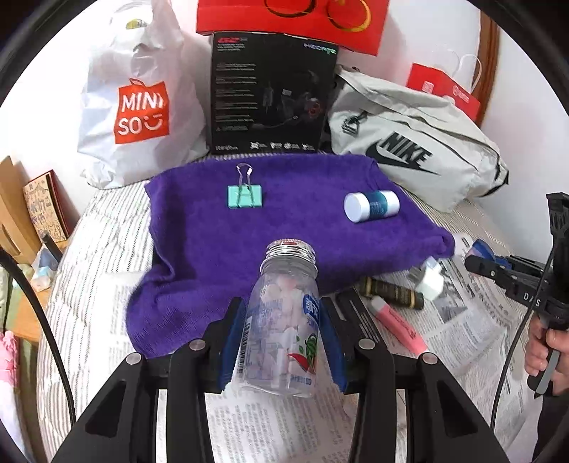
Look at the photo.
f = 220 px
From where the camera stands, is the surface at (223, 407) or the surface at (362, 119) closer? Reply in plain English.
It's the surface at (223, 407).
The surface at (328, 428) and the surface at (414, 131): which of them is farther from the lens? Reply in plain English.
My answer is the surface at (414, 131).
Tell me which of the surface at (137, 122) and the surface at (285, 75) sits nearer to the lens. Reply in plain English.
the surface at (137, 122)
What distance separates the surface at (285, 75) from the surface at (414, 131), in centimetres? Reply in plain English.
They're about 24.2 centimetres apart.
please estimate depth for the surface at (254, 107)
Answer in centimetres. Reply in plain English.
It's roughly 30.8 centimetres from the lens.
